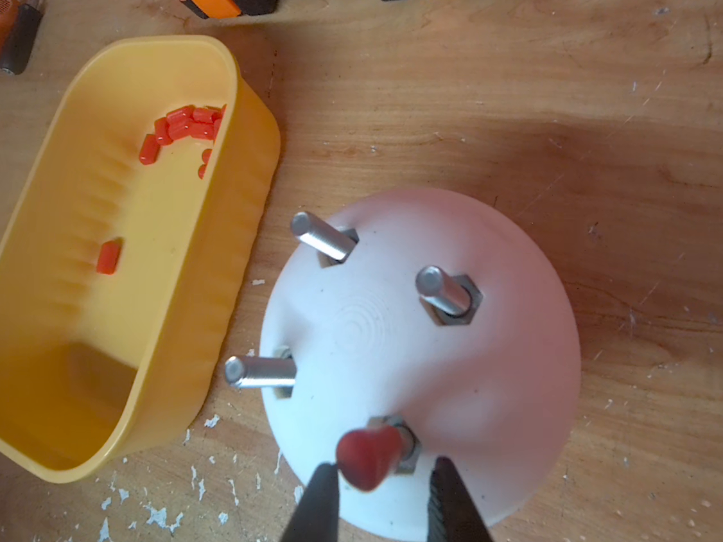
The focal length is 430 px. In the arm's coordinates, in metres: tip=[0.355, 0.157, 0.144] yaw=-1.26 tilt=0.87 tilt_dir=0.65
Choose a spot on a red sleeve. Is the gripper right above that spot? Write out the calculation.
Red sleeve: pixel (368, 454)
Where the gripper would land: (402, 478)
Offset right in the image: about 0.001 m
Offset up in the image: about 0.007 m
Image right, in the arm's axes = (cos(yaw), sin(yaw)) = (cos(-1.26), sin(-1.26)) = (0.306, -0.952)
Image up, in the arm's axes = (-sin(yaw), cos(yaw)) = (0.952, 0.306)
Move = offset right * image right + offset up * image up = 0.001 * (0.306, -0.952) + 0.007 * (0.952, 0.306) = (0.007, 0.001) m
New position = tip + move = (0.355, 0.157) + (0.007, 0.001) = (0.362, 0.158) m
Distance to move = sqrt(0.007^2 + 0.001^2) = 0.007 m
Lined up (within 0.02 m)? 0.007 < 0.02, so yes
